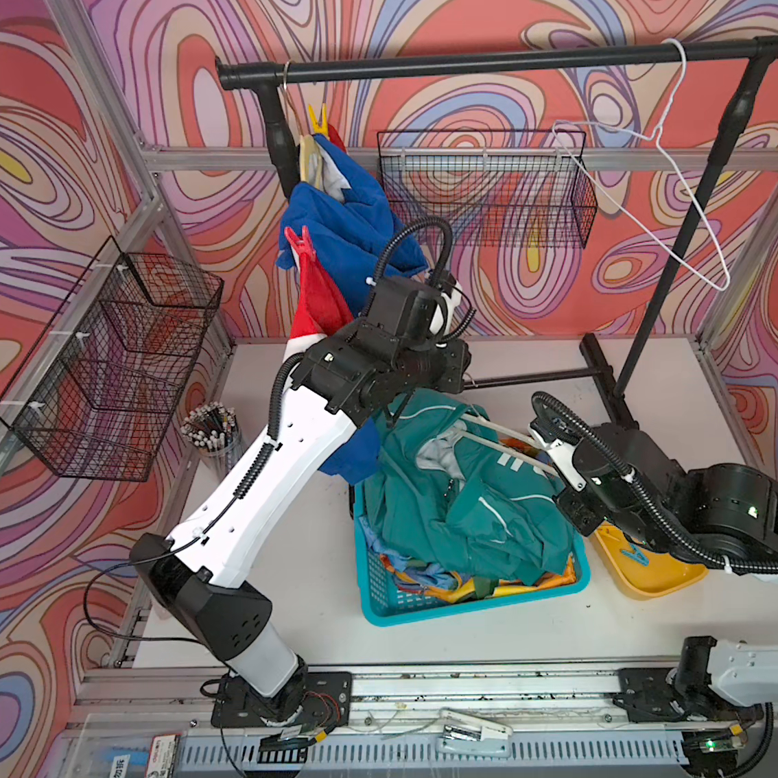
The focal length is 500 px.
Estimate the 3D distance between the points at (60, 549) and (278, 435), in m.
0.542
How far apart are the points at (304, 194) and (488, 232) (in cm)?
56.3
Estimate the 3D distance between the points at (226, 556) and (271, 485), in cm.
6.6
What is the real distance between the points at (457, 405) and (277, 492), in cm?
41.4
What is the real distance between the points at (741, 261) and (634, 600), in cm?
74.1
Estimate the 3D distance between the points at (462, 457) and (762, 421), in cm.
67.9
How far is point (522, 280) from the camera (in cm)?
115.1
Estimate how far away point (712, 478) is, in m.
0.453
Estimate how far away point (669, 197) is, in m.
0.980
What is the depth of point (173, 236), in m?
1.002
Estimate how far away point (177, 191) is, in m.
0.963
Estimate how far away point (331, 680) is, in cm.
76.9
